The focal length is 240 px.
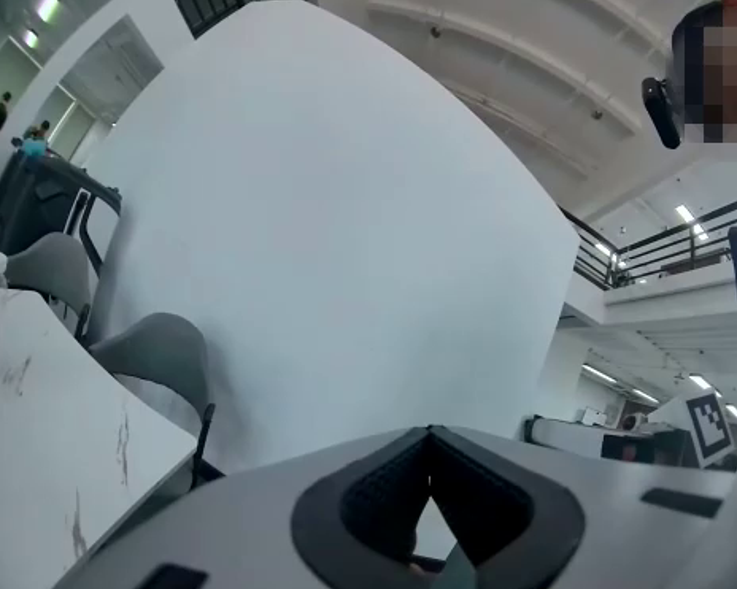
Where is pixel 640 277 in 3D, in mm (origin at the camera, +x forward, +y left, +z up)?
(1986, -3671, 294)

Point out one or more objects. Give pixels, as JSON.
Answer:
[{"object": "chair", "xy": [150, 358]}, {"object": "table", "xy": [7, 418]}]

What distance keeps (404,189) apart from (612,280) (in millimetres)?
3632

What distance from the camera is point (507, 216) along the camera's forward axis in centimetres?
104.6

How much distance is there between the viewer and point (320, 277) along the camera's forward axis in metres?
1.08

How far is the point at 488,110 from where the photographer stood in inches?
132.57

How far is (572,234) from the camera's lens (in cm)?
100.3

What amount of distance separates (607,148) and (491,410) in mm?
5156

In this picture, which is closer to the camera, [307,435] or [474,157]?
[307,435]

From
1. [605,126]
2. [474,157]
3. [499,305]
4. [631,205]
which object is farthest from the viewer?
[631,205]

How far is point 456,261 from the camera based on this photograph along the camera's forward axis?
1.04 metres

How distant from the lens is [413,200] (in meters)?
1.10

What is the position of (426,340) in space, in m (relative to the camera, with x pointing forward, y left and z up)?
(1.003, -0.247, -0.201)

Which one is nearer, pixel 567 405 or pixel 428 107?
pixel 428 107

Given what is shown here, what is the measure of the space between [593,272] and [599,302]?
1.703 feet

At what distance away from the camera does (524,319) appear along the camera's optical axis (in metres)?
0.97

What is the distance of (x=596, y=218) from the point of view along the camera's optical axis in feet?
10.66

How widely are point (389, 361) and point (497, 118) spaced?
485.0 cm
